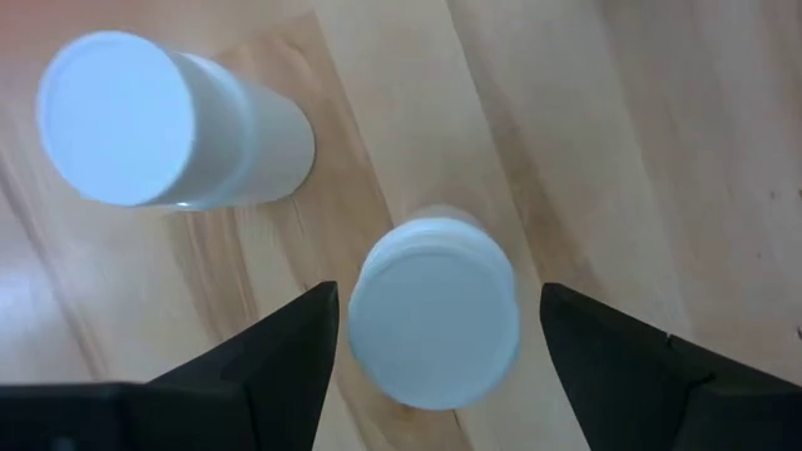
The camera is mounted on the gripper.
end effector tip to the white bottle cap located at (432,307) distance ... 3 cm
